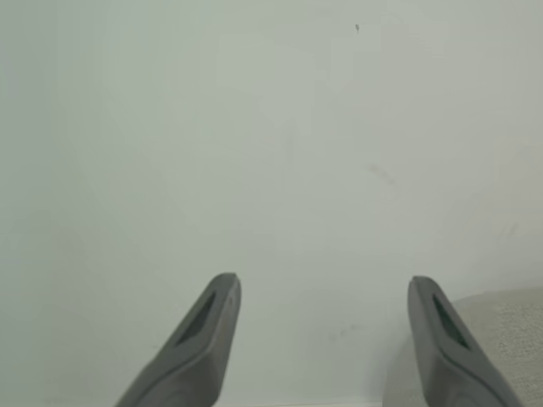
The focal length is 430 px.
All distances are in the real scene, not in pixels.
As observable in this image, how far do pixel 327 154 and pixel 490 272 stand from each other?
26.1cm

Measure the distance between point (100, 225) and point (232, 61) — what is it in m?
0.266

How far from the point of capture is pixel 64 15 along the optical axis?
483 millimetres

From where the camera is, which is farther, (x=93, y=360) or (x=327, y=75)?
(x=93, y=360)

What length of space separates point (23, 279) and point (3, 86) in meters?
0.255

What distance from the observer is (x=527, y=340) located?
31.0cm

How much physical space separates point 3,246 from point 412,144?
538mm

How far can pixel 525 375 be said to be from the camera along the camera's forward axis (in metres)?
0.279

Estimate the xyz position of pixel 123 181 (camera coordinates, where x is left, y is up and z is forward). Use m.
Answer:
(0.175, 0.025, 0.541)

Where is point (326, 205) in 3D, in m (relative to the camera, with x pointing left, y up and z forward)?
(-0.066, -0.003, 0.515)

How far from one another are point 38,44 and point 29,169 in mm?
147

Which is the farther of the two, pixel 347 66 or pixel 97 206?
pixel 97 206

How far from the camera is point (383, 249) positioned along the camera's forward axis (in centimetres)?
52.6

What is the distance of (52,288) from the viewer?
0.614m

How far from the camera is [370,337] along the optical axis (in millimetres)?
578

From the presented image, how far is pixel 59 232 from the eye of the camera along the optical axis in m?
0.579

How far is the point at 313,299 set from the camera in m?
0.567

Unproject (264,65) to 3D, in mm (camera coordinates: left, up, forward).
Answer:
(6, 147, 470)

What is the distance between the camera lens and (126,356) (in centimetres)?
64.5

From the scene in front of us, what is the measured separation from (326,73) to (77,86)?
0.903 feet

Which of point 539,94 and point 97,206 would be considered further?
point 97,206
